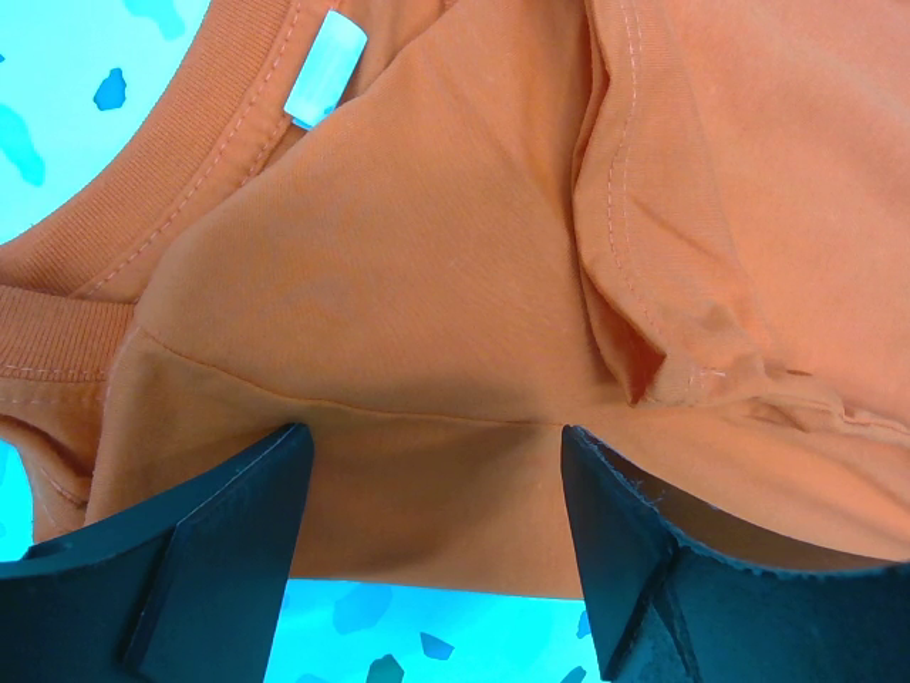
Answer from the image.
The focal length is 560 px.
<question>Does the ray from the fingers go within 4.2 centimeters of the orange cloth at (614, 216)? Yes or no?</question>
<answer>No</answer>
<question>What is the forward (approach-axis) distance from the jaw tips to the orange cloth at (614, 216) in centimetres? Number only.</question>
<answer>4.5</answer>
